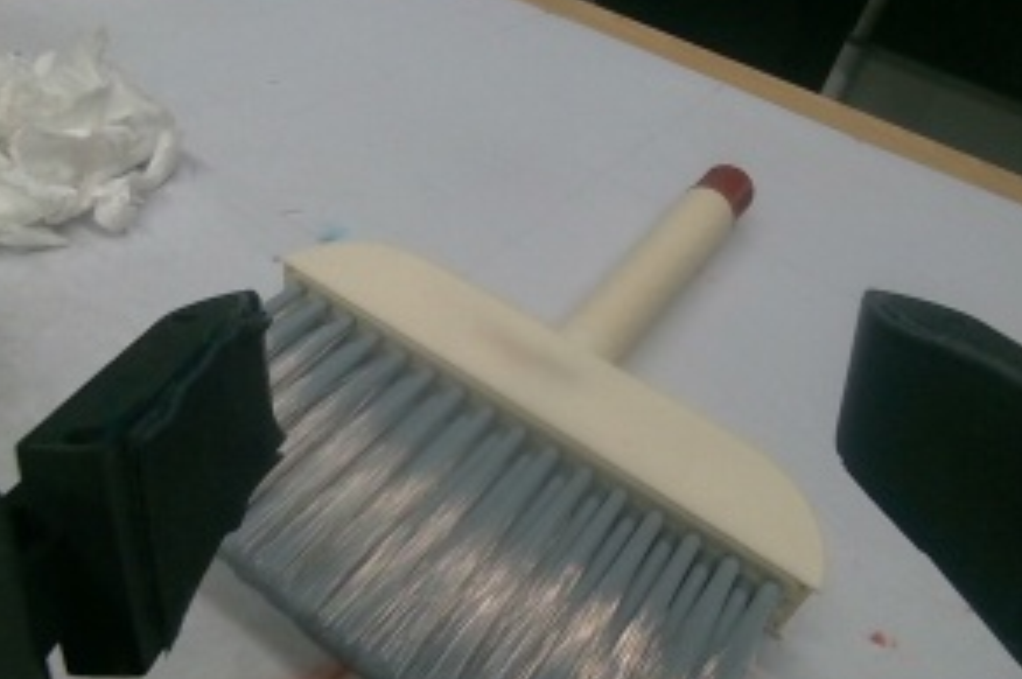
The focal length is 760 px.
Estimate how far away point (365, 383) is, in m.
0.197
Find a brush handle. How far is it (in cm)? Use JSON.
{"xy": [607, 323], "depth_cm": 24.7}
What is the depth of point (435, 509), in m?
0.177
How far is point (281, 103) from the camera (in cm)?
33.1
